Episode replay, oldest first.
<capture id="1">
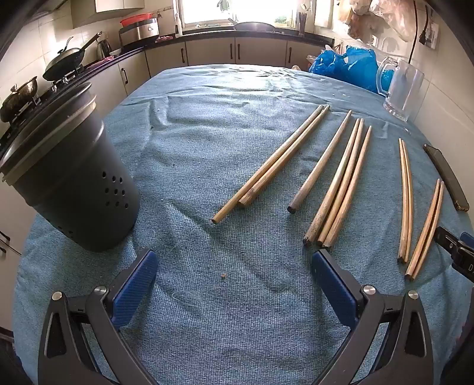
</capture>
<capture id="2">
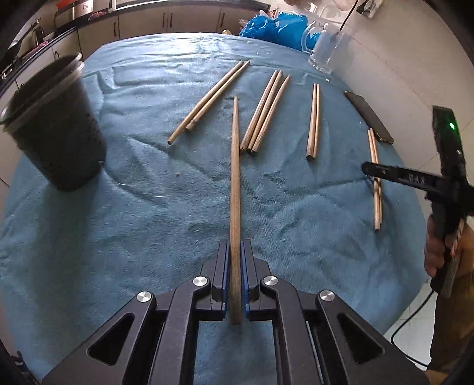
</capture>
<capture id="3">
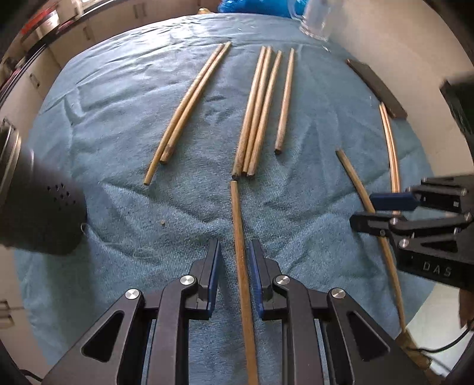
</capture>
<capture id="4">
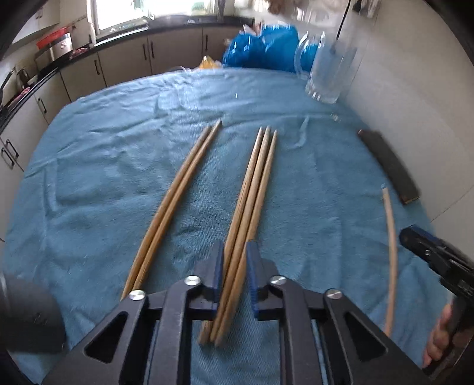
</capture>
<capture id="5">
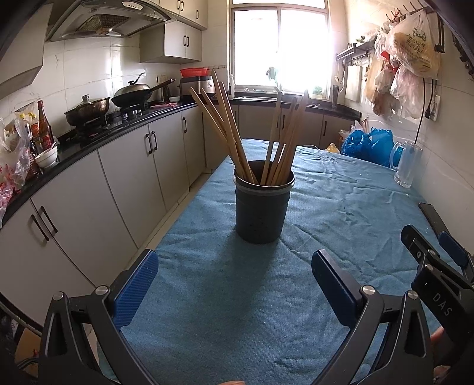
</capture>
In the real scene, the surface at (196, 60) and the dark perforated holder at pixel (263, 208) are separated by 211 cm, point to point.
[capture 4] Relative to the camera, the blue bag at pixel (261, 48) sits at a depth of 45 cm.
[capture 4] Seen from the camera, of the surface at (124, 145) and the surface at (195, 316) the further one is the surface at (124, 145).
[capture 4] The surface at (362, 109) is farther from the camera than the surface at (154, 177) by 22 cm.
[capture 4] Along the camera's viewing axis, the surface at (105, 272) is 12 cm out.
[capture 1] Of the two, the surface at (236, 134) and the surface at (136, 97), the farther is the surface at (136, 97).
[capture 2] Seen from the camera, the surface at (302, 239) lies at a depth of 15 cm.
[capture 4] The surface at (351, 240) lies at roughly 16 cm from the camera.
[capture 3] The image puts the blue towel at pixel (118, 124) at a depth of 15 cm.
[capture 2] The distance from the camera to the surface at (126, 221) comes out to 12 cm.
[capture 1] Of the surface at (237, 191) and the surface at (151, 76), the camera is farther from the surface at (151, 76).
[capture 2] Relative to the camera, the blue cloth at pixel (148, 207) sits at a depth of 13 cm.
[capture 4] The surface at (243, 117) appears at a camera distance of 24 cm.
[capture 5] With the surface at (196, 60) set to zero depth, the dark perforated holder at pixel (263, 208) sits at -135 cm.
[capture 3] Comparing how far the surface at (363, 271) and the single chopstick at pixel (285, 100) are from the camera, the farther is the single chopstick at pixel (285, 100).
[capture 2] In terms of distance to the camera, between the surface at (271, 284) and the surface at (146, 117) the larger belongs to the surface at (146, 117).
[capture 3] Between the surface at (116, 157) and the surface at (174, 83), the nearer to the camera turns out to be the surface at (116, 157).
